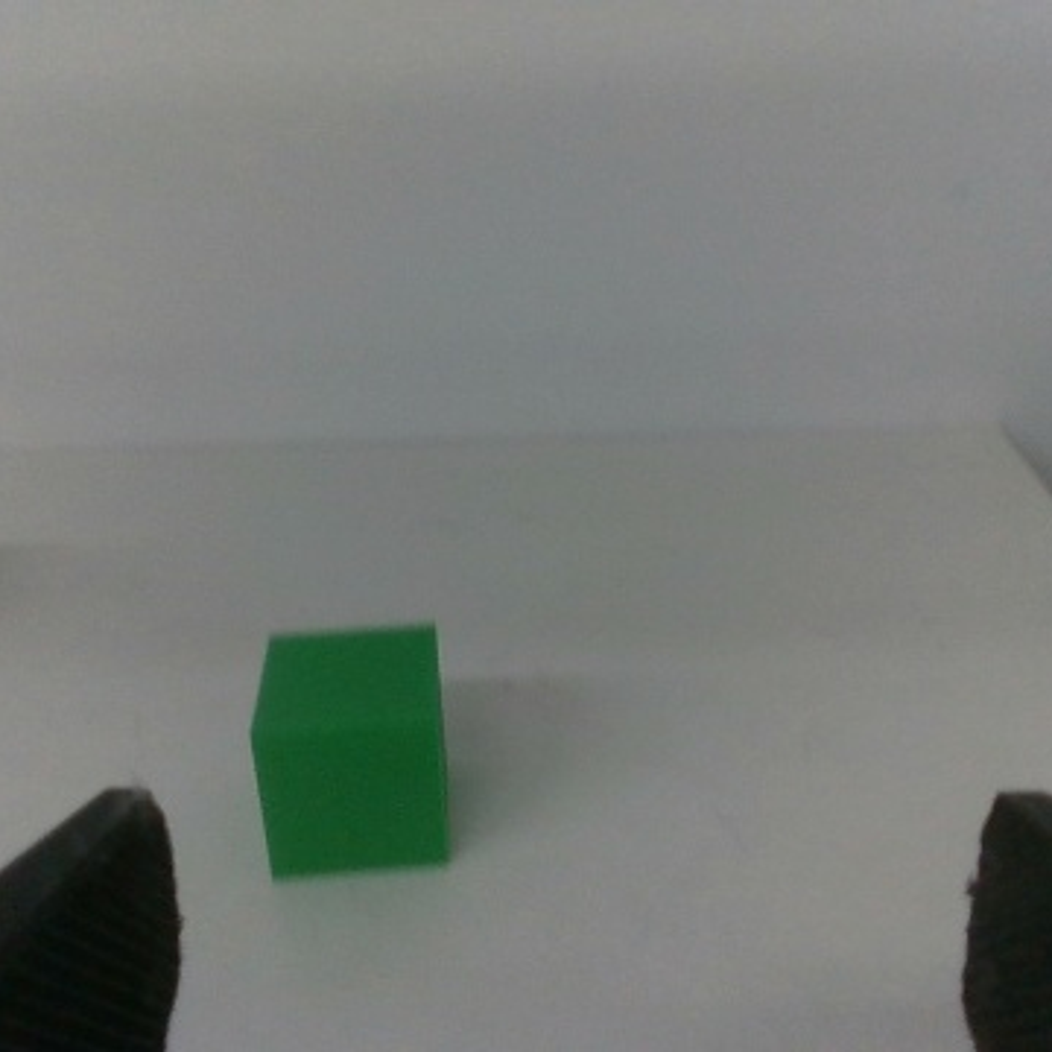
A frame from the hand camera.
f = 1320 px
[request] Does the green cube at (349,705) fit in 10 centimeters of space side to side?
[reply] Yes.
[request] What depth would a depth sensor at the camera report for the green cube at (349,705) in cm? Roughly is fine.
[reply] 36
